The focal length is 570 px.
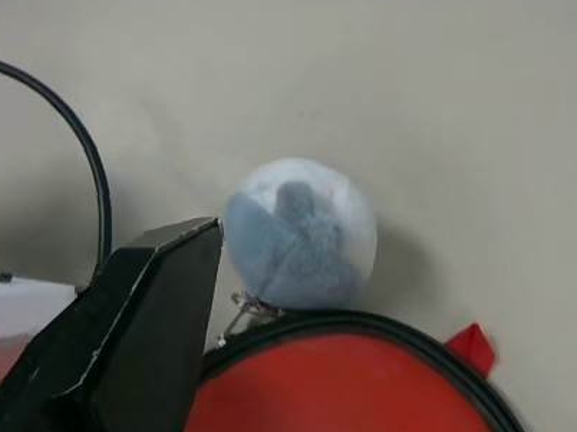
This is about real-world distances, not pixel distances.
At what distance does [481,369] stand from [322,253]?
9.1 centimetres

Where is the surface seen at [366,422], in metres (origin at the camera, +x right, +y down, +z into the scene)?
(0.033, 0.086, 0.242)

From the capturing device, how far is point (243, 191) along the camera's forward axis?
0.842 ft

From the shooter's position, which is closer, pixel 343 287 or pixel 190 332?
pixel 190 332

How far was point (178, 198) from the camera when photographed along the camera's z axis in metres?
0.332

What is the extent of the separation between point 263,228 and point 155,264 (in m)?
0.172

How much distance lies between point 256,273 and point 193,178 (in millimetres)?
108

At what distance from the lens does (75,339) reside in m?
0.067

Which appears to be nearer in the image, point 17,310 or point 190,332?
point 190,332

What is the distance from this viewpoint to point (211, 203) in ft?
1.082

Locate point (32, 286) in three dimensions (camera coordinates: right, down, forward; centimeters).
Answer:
(-8.3, 2.3, 19.5)

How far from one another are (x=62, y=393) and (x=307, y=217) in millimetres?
189

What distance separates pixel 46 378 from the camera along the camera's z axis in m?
0.063

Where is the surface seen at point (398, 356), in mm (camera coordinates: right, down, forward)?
(49, 63, 255)

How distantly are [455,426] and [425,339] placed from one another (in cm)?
3.8

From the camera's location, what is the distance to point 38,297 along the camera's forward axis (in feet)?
0.639

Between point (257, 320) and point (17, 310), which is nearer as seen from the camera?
point (17, 310)

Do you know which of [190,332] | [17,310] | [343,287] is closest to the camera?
[190,332]

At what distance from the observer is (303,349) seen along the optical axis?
10.24 inches

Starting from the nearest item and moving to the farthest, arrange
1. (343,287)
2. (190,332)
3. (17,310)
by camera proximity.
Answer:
(190,332) < (17,310) < (343,287)

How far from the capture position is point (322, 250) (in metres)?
0.248

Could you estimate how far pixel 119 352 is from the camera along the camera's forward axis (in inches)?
2.62

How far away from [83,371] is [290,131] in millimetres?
316
